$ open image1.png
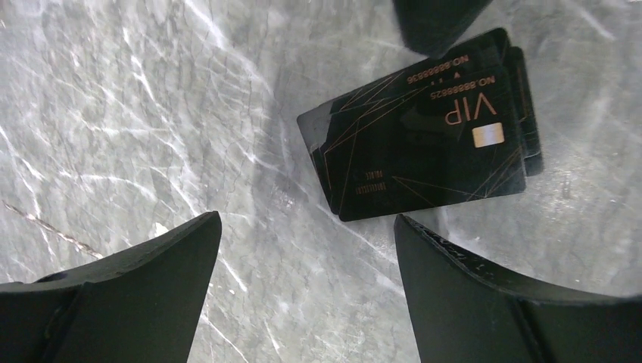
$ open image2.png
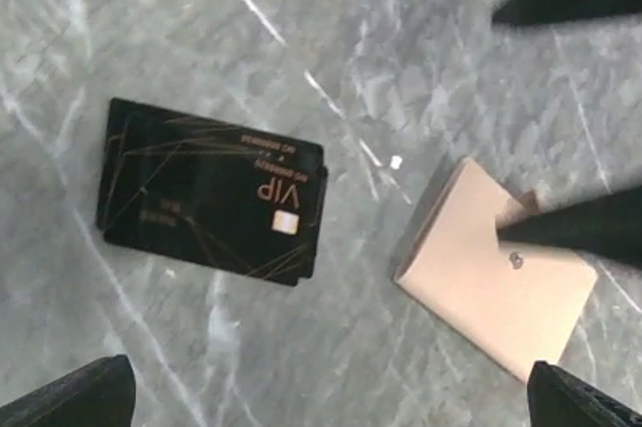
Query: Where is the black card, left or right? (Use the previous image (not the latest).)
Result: Right
